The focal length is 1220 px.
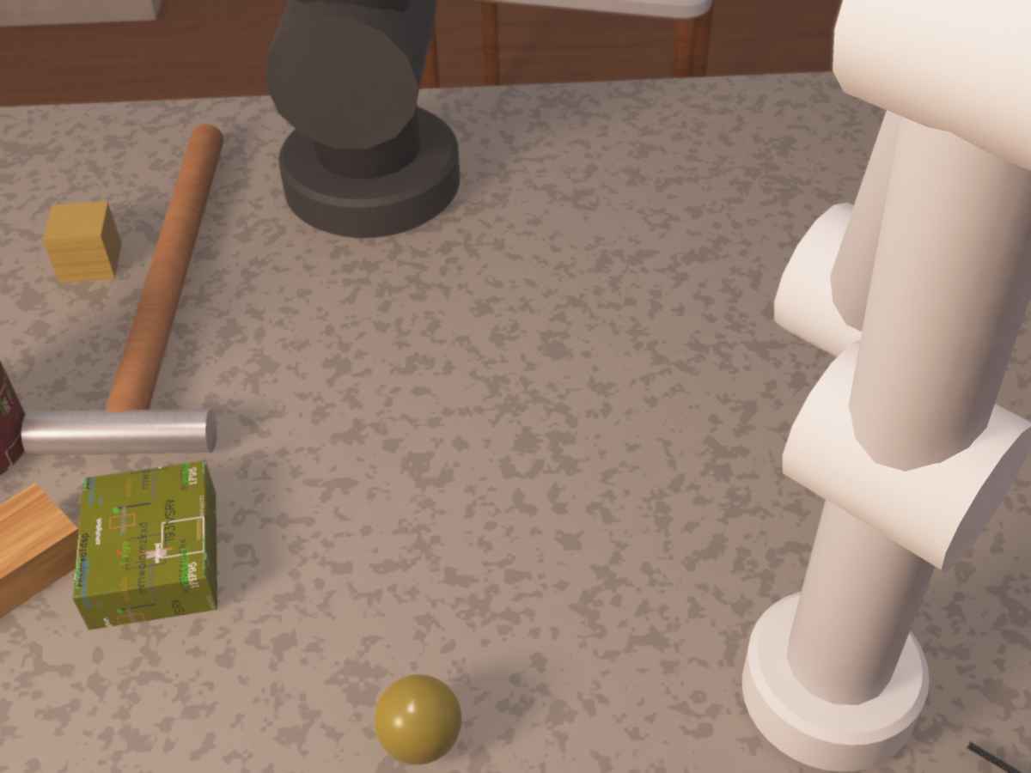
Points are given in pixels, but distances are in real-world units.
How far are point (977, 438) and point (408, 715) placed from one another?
28.9 cm

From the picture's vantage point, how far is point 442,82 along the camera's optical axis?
2.37 metres

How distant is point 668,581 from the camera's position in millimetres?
677

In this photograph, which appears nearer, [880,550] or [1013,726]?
[880,550]

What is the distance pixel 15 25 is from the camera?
2545 millimetres

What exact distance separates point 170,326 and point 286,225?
135 millimetres

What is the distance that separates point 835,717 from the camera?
579 mm

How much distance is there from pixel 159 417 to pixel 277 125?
34.4 cm

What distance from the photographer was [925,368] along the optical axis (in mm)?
412

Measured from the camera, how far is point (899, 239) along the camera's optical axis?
1.255ft

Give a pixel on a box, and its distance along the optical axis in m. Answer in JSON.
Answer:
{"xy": [146, 545], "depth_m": 0.661}

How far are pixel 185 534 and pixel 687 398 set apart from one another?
0.32 meters

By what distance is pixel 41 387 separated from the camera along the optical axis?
0.79m

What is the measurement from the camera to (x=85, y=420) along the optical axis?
732 millimetres

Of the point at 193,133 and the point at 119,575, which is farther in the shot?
the point at 193,133

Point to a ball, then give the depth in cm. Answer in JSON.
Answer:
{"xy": [417, 719], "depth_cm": 57.7}

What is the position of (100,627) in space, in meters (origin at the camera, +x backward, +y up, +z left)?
(-0.661, -0.130, 0.224)

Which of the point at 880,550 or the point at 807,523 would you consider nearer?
the point at 880,550

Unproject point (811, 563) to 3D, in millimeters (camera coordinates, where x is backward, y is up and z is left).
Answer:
(-545, -79, -132)
